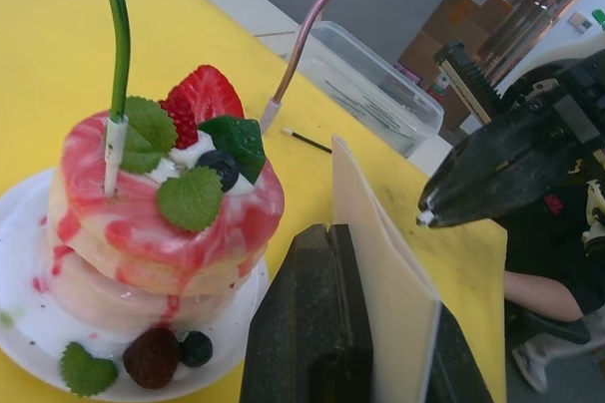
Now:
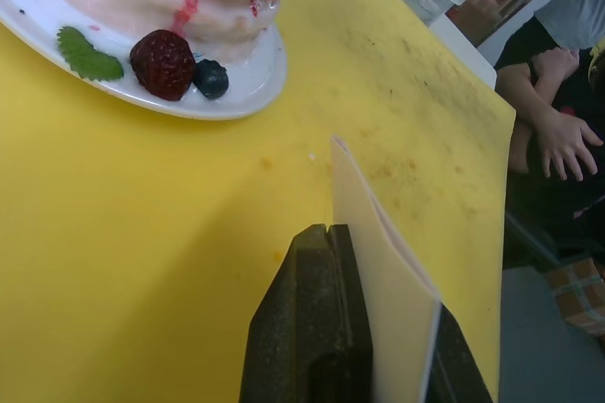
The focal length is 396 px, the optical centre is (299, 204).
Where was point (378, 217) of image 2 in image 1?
on the gripper
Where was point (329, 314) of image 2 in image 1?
on the gripper
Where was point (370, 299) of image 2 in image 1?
on the gripper
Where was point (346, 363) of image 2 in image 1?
on the gripper
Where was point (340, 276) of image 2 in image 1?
on the gripper
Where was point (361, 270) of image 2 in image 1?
on the gripper
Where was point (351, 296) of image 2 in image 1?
on the gripper
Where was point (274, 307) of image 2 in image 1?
on the gripper
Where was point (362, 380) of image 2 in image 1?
on the gripper
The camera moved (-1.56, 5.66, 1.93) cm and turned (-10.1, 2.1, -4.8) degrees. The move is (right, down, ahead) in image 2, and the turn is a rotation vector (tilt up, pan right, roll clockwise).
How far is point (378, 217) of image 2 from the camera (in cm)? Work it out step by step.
Match in image 1: it moves with the camera, so can't triangulate
Depth ~ 6.7 cm
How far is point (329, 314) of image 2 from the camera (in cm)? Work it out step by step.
Match in image 1: it moves with the camera, so can't triangulate
Depth ~ 5.7 cm
